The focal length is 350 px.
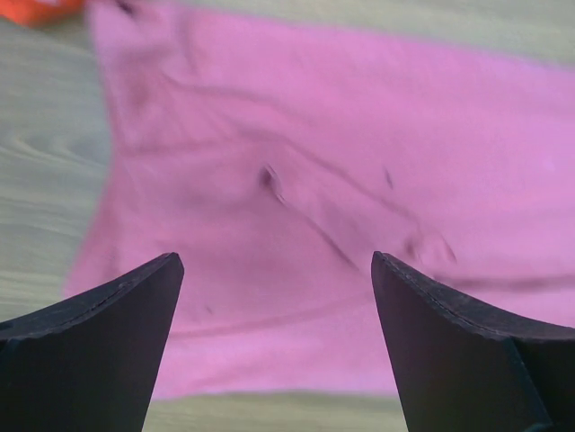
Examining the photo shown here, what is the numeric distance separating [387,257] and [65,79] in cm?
21.7

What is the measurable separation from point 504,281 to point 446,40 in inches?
6.75

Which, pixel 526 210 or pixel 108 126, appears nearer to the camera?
pixel 108 126

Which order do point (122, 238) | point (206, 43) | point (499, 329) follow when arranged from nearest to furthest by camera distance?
point (499, 329) < point (206, 43) < point (122, 238)

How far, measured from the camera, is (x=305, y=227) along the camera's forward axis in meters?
0.24

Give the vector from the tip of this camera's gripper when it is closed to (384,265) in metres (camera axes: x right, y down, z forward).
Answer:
(0.041, 0.001, -0.018)

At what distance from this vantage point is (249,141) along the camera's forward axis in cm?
22.6

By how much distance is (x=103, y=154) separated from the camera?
223 mm

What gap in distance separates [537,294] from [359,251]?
0.461 feet

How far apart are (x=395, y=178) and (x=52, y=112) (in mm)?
223

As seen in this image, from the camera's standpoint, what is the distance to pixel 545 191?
0.794 ft

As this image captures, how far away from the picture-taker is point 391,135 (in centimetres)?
22.9

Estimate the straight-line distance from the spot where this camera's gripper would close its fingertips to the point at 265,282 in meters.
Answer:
0.10

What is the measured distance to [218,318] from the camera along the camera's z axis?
0.822ft

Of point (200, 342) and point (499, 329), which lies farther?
point (200, 342)

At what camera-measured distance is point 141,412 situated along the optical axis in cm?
11.0

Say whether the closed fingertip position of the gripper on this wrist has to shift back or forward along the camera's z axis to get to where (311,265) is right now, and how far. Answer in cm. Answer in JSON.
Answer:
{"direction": "forward", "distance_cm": 9.6}

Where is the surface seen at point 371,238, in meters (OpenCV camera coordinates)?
(0.056, 0.012, 0.243)

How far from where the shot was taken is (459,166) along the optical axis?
0.24 m

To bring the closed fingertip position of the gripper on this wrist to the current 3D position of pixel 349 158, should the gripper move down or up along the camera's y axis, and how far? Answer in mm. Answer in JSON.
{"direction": "up", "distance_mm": 57}

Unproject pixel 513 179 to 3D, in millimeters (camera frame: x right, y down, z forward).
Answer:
(153, -28, 239)

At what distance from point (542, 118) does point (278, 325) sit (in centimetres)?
22.8

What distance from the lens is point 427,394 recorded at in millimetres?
92

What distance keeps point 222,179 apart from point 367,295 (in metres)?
0.13

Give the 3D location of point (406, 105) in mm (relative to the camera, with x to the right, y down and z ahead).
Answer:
(75, -74, 225)

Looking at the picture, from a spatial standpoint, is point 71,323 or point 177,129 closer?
point 71,323

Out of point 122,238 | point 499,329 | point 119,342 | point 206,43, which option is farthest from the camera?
point 122,238
